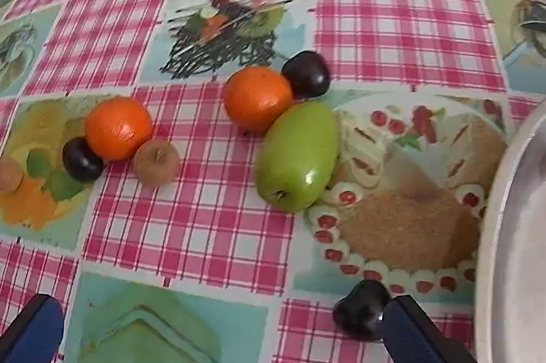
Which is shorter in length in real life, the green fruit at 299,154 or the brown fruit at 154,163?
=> The brown fruit
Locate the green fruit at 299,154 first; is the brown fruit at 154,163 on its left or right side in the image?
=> Left
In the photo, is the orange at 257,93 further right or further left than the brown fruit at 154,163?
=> Right
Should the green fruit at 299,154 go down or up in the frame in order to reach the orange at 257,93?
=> Up
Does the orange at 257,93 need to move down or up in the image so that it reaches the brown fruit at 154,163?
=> Down
